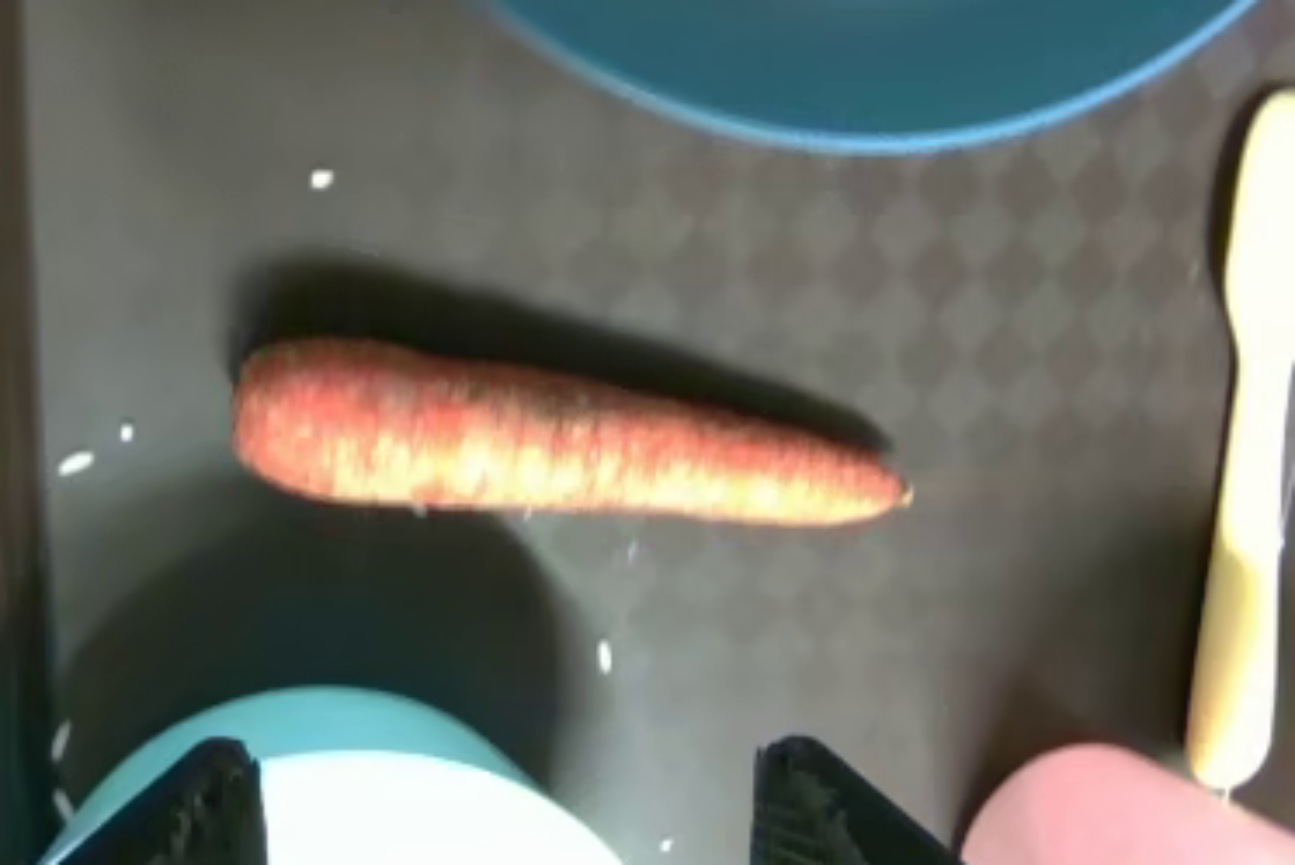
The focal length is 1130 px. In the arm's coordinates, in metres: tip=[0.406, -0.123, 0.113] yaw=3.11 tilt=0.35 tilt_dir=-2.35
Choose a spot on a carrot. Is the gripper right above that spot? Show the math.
Carrot: pixel (376, 425)
Where the gripper would land: (353, 496)
Error right in the image ≈ 0.005 m
Error up in the image ≈ 0.012 m
Image right, in the arm's axes = (cos(yaw), sin(yaw)) = (cos(3.11), sin(3.11)) = (-1.000, 0.032)
Image up, in the arm's axes = (-sin(yaw), cos(yaw)) = (-0.032, -1.000)
Move = error right × image right + error up × image up = 0.005 × (-1.000, 0.032) + 0.012 × (-0.032, -1.000) = (-0.005, -0.012) m
Goal = tip + move = (0.406, -0.123) + (-0.005, -0.012) = (0.401, -0.135) m
Distance to move = √((-0.005)² + (-0.012)²) = 0.013 m
Lined up (within 0.02 m)? 0.013 < 0.02, so yes
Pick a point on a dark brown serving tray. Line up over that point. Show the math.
Dark brown serving tray: pixel (185, 43)
Where the gripper would land: (353, 496)
Error right in the image ≈ -0.023 m
Error up in the image ≈ 0.072 m
Image right, in the arm's axes = (cos(yaw), sin(yaw)) = (cos(3.11), sin(3.11)) = (-1.000, 0.032)
Image up, in the arm's axes = (-sin(yaw), cos(yaw)) = (-0.032, -1.000)
Move = error right × image right + error up × image up = -0.023 × (-1.000, 0.032) + 0.072 × (-0.032, -1.000) = (0.021, -0.073) m
Goal = tip + move = (0.406, -0.123) + (0.021, -0.073) = (0.427, -0.196) m
Distance to move = √(0.021² + (-0.073)²) = 0.076 m
Lined up before the move (within 0.02 m)? 0.076 ≥ 0.02, so no
